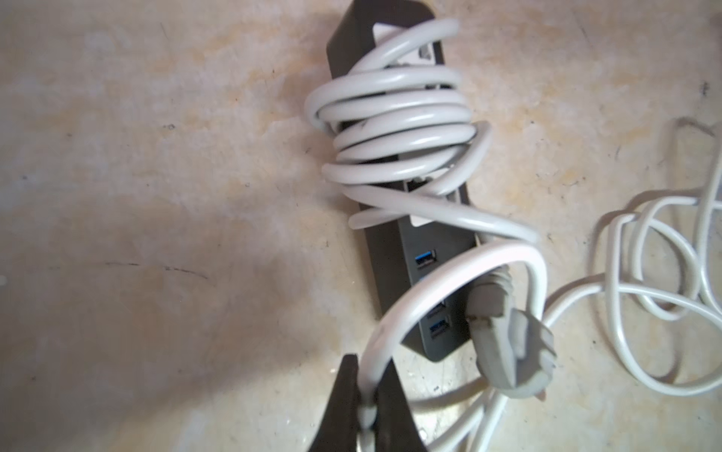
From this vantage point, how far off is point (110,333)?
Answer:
12 cm
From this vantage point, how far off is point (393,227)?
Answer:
12 cm
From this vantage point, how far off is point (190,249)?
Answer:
14 cm
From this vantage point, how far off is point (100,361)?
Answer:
12 cm
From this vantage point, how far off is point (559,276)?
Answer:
19 cm
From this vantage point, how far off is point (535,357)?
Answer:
11 cm
